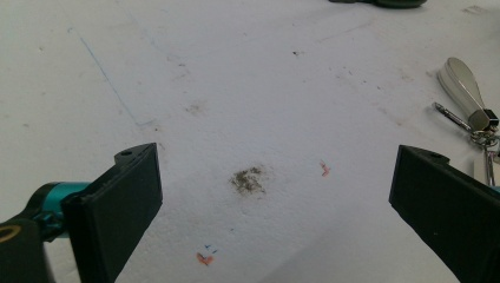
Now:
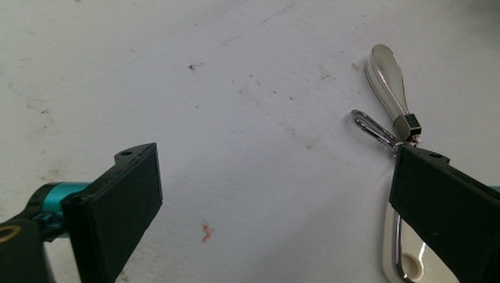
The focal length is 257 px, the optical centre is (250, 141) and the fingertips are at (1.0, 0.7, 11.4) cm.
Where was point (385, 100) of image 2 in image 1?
[461, 99]
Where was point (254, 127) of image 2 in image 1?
[352, 103]
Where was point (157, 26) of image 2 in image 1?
[262, 20]
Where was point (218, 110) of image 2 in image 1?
[321, 86]
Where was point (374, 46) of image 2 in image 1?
[446, 60]
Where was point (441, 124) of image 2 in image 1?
out of view
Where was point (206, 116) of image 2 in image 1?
[312, 89]
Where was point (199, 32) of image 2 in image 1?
[297, 30]
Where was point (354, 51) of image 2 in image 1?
[426, 63]
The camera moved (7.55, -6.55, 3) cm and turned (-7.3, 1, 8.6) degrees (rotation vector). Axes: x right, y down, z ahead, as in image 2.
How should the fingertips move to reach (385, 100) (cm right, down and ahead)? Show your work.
Same point in image 1: (461, 99)
Lens distortion: small
Corrected for the turn = (461, 99) rotated by (7.3, -1, -8.6) degrees = (450, 33)
Parallax in y = 33 - 100 = -67 px
Pixels from centre = 33 - 141 = -108 px
Depth = (focal length * move down - pixels from centre * move ahead) / parallax = (257 * (-6.55) - (-108) * 3) / (-67) = (-1683.35 - (-324)) / (-67) = -1359.35 / (-67) = 20.3 cm
Right of the camera = (x - centre x) * depth / focal length = (385 - 250) * 20.3 / 257 = 10.7 cm
Down from the camera = (y - centre y) * depth / focal length = (100 - 141) * 20.3 / 257 = -3.2 cm
Offset = (right, down, depth) - fingertips = (10.7, -3.2, 20.3) - (1.0, 0.7, 11.4) = (9.7, -3.9, 8.9) cm
If I closed now, would that point be between the fingertips? no
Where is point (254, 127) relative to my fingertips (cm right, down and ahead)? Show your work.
Same point in image 1: (352, 103)
Lens distortion: small
Corrected for the turn = (352, 103) rotated by (7.3, -1, -8.6) degrees = (340, 54)
Parallax in x = 340 - 254 = 86 px
Pixels from centre = 340 - 250 = 90 px
Depth = (focal length * move right - pixels from centre * move ahead) / parallax = (257 * 7.55 - 90 * 3) / 86 = (1940.35 - 270) / 86 = 1670.35 / 86 = 19.4 cm
Right of the camera = (x - centre x) * depth / focal length = (254 - 250) * 19.4 / 257 = 0.3 cm
Down from the camera = (y - centre y) * depth / focal length = (127 - 141) * 19.4 / 257 = -1.1 cm
Offset = (right, down, depth) - fingertips = (0.3, -1.1, 19.4) - (1.0, 0.7, 11.4) = (-0.7, -1.8, 8.0) cm
If I closed now, would that point be between the fingertips? no
